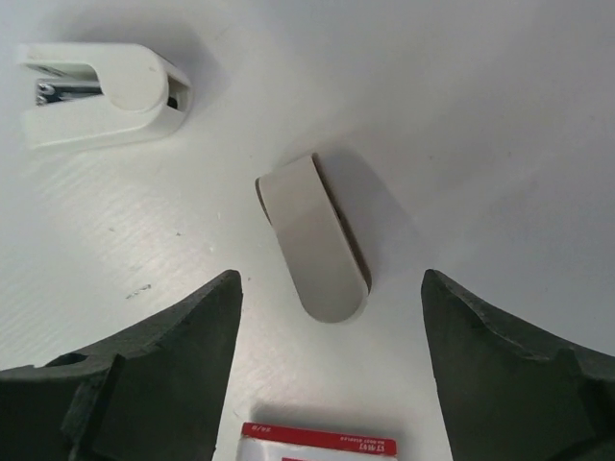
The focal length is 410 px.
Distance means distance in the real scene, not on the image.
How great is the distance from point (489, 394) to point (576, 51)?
0.499 feet

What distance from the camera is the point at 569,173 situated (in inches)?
6.49

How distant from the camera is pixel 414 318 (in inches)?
7.00

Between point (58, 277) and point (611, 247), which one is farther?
point (58, 277)

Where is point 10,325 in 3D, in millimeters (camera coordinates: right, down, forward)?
(-139, 44, 202)

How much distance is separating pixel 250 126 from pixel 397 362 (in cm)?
12.2

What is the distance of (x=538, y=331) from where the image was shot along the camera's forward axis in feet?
0.29

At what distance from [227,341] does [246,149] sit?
87mm

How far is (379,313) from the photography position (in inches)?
7.07

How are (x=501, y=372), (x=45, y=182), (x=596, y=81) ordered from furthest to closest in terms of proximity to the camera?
(x=45, y=182), (x=596, y=81), (x=501, y=372)

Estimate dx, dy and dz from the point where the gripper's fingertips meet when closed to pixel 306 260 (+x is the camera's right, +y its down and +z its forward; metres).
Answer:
(-0.009, -0.005, 0.013)

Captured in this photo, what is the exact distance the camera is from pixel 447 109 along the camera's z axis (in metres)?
0.17

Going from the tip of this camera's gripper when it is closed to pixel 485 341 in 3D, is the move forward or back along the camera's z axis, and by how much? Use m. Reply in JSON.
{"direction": "back", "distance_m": 0.065}

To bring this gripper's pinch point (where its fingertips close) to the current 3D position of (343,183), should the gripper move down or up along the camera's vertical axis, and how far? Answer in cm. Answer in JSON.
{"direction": "up", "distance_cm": 3.7}

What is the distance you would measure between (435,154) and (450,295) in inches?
3.12

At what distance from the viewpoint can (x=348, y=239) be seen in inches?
7.04

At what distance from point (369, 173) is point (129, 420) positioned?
0.13 m

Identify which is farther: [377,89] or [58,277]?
[58,277]

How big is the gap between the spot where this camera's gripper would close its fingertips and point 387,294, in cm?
4.1

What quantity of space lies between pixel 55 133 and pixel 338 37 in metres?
0.12

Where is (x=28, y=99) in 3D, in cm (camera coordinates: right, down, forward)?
(-12.4, -5.9, 19.2)

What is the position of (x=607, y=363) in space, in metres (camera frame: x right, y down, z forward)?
(0.052, 0.023, 0.067)

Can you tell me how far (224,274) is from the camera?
0.14 metres

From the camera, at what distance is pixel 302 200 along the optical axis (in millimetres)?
160

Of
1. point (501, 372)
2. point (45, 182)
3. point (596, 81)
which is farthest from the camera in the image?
point (45, 182)

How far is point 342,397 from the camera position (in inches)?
7.26

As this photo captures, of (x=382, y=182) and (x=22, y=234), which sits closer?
(x=382, y=182)
